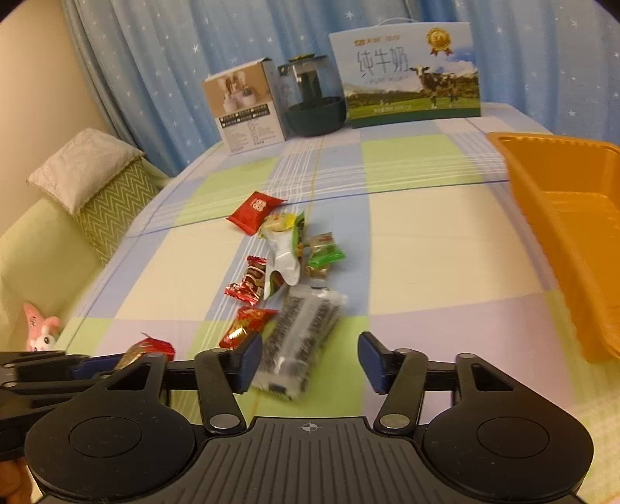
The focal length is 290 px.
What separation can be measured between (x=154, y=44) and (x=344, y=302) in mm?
1294

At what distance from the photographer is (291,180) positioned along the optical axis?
40.5 centimetres

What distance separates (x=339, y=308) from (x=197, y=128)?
1183 millimetres

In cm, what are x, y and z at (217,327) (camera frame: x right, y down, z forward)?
(-7.9, 5.1, 24.4)

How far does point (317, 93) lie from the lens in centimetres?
50.3

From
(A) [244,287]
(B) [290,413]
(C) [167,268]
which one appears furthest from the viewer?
(C) [167,268]

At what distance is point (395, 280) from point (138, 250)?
37.6 cm

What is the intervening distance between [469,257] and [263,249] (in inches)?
8.06

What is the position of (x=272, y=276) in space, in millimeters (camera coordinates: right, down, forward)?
(-29, 6, 238)

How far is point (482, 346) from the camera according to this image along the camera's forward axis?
0.165 meters

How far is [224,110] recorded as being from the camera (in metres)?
0.522

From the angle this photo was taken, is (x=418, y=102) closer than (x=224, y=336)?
No

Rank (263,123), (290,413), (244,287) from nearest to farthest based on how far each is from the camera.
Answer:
(290,413)
(244,287)
(263,123)

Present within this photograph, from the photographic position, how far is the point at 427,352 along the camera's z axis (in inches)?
6.94

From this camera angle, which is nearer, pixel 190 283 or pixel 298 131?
pixel 190 283

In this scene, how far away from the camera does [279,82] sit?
48.1cm

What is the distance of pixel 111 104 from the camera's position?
1.045 meters

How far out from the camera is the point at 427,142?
0.402 meters

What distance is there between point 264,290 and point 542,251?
0.838 ft

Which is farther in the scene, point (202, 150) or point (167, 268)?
point (202, 150)

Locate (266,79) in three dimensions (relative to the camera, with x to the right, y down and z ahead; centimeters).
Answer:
(-8.2, -36.7, 47.6)

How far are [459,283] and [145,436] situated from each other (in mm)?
224

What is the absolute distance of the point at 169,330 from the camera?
0.839ft
